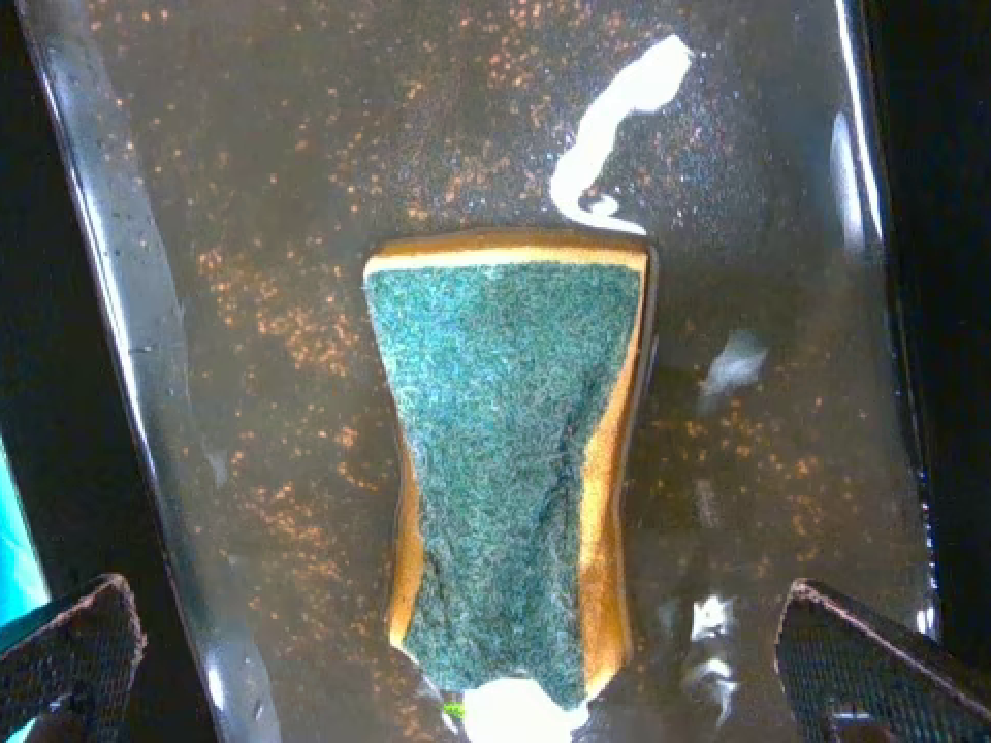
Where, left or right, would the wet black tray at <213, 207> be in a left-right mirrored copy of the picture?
right
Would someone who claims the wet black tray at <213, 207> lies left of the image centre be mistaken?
no
